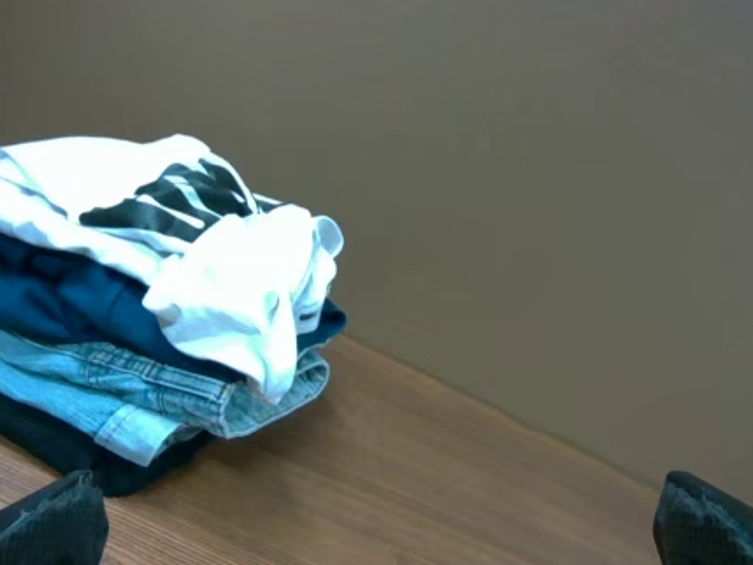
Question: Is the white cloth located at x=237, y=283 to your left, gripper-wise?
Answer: yes

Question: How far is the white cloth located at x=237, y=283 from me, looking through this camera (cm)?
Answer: The camera is separated from the white cloth located at x=237, y=283 by 33.0 cm.

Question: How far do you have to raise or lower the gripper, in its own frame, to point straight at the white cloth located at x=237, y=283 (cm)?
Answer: The gripper's vertical error to the white cloth located at x=237, y=283, expressed in its own frame, is 6.5 cm down.

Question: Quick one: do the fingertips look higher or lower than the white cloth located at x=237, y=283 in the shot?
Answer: In the shot, the fingertips appear lower than the white cloth located at x=237, y=283.

